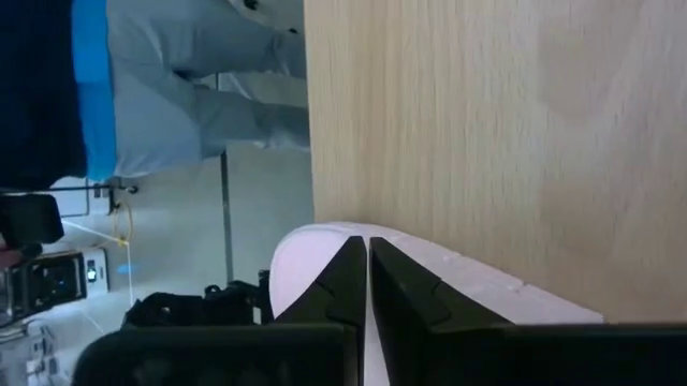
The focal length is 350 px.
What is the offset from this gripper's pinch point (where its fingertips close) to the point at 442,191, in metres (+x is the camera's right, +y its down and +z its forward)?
(0.032, -0.018, 0.039)

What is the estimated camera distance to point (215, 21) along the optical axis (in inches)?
29.06

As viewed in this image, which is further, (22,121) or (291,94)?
(291,94)

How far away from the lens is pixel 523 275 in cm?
12.8

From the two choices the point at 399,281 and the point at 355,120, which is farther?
the point at 355,120

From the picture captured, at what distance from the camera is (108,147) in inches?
24.27

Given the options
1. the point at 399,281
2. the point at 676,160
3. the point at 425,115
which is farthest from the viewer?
the point at 425,115

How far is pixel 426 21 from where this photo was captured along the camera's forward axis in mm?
148

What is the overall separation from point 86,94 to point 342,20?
58.0 centimetres

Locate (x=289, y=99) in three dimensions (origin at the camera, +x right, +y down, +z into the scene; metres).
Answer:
(-0.205, -0.356, 1.360)

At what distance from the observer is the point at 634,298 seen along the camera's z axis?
0.11 m

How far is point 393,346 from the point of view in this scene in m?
0.08

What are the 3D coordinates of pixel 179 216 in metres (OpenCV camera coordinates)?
(-1.163, 0.182, 2.496)

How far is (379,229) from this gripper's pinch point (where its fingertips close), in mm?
47

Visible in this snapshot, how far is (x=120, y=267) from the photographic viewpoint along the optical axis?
126.51 inches

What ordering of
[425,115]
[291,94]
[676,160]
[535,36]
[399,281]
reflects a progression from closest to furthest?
[399,281] → [676,160] → [535,36] → [425,115] → [291,94]

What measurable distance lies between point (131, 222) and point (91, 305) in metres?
1.32

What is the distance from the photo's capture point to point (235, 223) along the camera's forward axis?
206.4 centimetres

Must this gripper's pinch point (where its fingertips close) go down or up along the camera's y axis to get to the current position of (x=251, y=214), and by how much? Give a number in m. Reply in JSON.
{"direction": "down", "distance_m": 0.118}

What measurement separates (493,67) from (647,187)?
0.06 m

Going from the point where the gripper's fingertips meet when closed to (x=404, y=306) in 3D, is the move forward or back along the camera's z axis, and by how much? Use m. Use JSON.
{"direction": "back", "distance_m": 0.037}

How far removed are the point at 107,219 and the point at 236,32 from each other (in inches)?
129.09

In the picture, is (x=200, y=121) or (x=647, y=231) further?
(x=200, y=121)

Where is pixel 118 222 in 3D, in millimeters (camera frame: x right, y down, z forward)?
(-2072, 296, 3215)

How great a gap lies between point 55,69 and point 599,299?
70.5 cm

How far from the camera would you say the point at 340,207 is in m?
0.18
